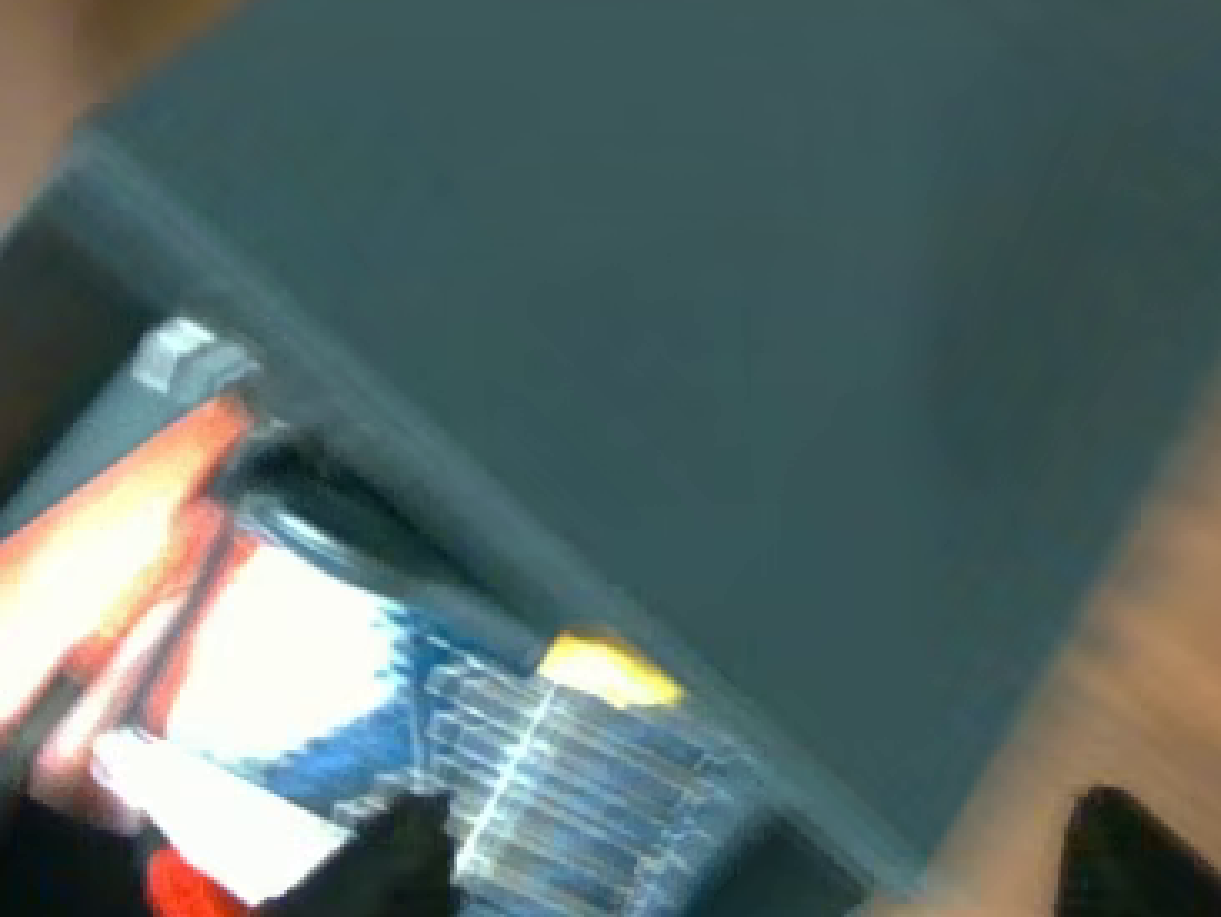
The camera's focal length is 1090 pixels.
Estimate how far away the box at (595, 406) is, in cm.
19.1
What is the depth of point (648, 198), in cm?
20.0
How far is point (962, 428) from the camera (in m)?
0.213
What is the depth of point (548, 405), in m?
0.187
